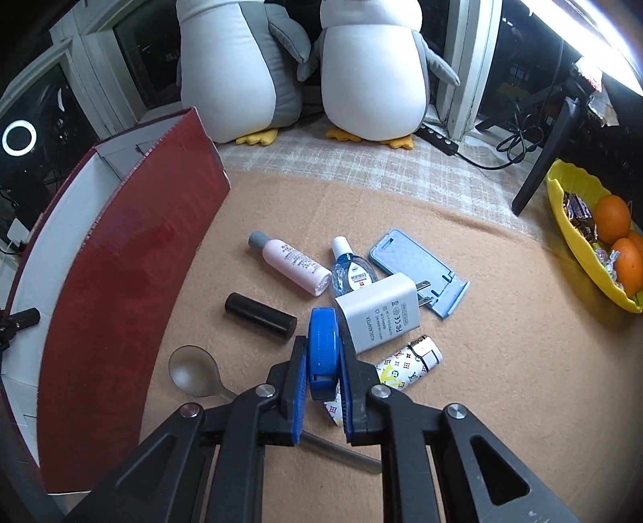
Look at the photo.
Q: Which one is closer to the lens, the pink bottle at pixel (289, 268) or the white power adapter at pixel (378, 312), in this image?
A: the white power adapter
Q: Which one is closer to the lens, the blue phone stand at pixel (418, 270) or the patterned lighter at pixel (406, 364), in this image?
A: the patterned lighter
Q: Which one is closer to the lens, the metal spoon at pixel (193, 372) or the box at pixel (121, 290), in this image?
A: the box
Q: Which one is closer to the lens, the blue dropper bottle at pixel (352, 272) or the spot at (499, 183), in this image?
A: the blue dropper bottle at pixel (352, 272)
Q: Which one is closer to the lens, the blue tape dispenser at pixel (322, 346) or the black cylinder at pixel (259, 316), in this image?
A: the blue tape dispenser
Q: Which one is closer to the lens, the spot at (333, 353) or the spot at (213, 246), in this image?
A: the spot at (333, 353)
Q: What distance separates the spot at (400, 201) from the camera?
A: 21.5 cm
